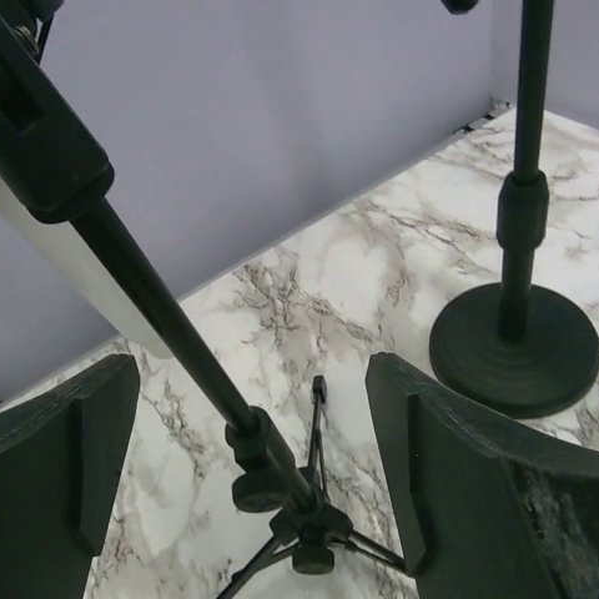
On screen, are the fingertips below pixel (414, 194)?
yes

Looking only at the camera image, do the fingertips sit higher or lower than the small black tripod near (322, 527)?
higher

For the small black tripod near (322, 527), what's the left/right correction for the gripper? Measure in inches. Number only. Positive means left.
-1.3

